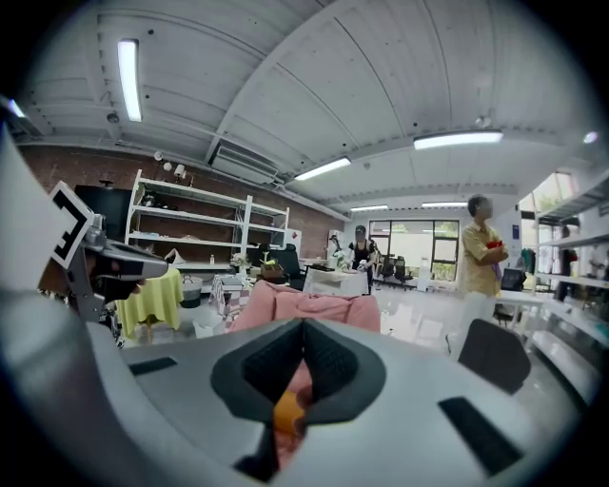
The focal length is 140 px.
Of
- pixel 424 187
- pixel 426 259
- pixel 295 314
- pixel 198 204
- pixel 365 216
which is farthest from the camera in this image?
pixel 365 216

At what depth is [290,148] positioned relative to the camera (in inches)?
92.09

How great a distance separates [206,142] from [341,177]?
2973 mm

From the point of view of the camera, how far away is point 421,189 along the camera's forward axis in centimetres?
291.5

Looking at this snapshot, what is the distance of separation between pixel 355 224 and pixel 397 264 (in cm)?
214.1

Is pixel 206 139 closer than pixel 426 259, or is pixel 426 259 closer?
pixel 206 139

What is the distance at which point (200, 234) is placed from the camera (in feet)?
8.206

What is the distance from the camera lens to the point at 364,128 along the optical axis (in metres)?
1.656

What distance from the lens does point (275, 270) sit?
1408 millimetres

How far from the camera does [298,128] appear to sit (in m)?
1.836

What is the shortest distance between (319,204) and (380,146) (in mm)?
2719

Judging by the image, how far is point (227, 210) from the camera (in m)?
2.868

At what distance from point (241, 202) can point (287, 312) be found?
2.452 metres

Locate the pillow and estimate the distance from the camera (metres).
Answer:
(306,306), 0.669 metres

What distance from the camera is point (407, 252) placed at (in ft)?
13.865

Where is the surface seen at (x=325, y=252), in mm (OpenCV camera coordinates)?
(764, 271, 5317)

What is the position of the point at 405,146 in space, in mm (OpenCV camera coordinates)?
(1467, -1440, 1605)

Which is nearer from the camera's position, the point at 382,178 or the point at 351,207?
the point at 382,178
